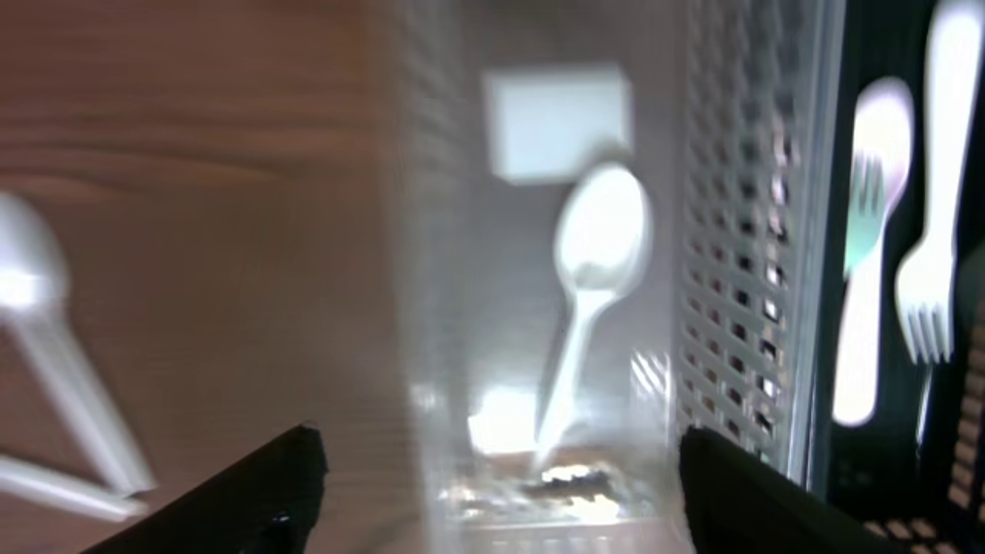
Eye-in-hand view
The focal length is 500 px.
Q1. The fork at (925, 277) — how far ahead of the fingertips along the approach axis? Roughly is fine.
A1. 14 centimeters along the approach axis.

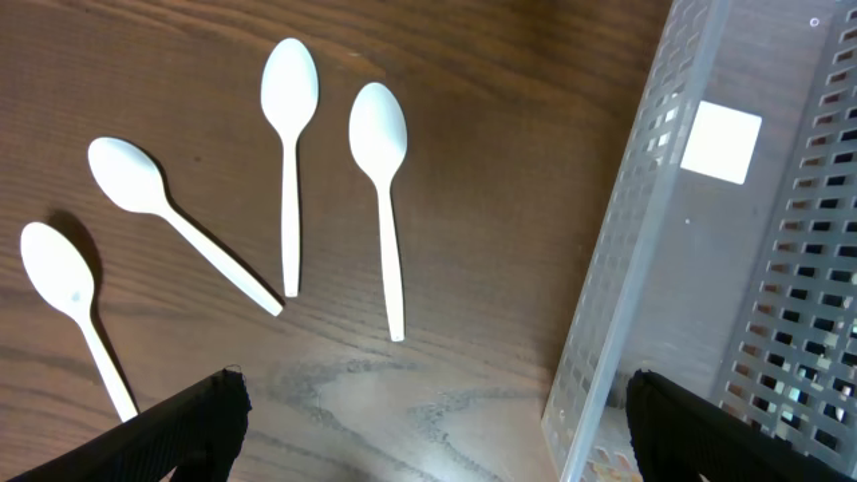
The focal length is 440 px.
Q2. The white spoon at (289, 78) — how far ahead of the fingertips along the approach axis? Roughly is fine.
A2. 23 centimeters along the approach axis.

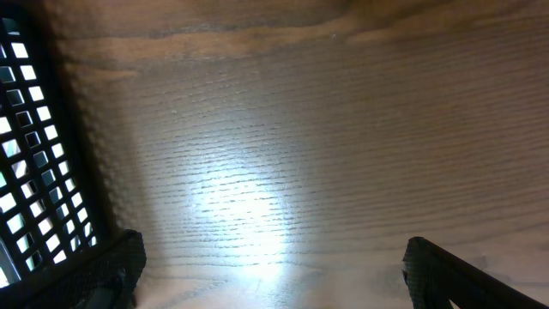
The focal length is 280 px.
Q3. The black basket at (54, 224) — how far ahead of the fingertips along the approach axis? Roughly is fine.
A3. 7 centimeters along the approach axis.

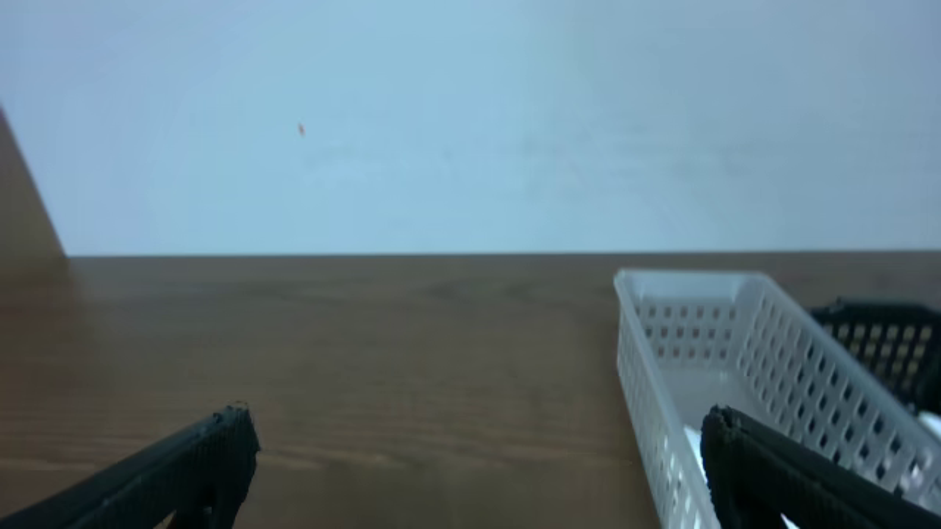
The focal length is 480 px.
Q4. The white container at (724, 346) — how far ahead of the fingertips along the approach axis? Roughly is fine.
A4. 27 centimeters along the approach axis.

